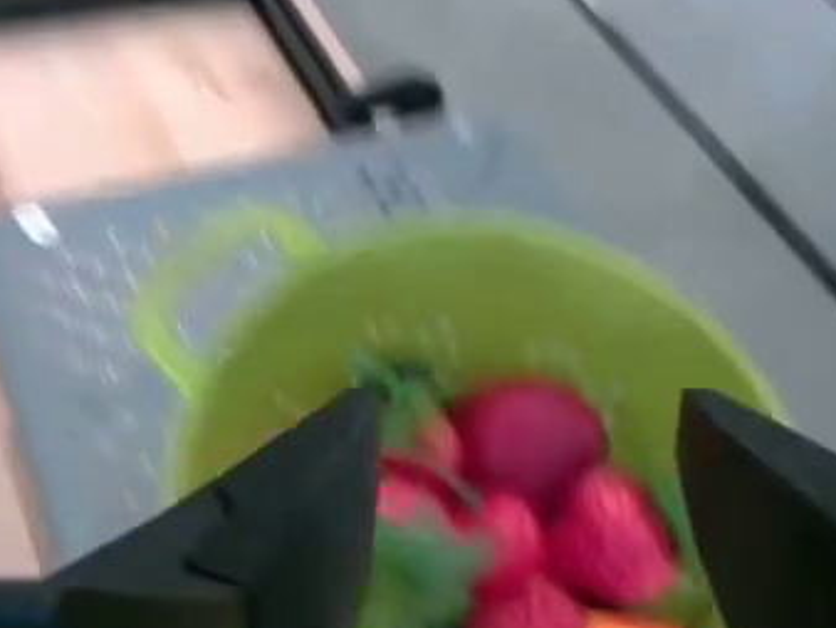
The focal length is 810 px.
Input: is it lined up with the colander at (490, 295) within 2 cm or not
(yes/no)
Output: No
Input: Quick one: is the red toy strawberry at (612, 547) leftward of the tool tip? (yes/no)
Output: No
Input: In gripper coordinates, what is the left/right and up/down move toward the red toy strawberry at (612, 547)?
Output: Move 1.0 in to the right and 2.7 in down.
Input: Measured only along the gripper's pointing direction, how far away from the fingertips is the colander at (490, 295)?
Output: Approx. 4.8 in.
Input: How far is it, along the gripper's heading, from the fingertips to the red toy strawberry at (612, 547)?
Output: 2.3 in ahead.
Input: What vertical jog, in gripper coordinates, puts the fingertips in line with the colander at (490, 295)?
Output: The up/down move of the end effector in its own frame that lines it up with the colander at (490, 295) is 1.2 in down.
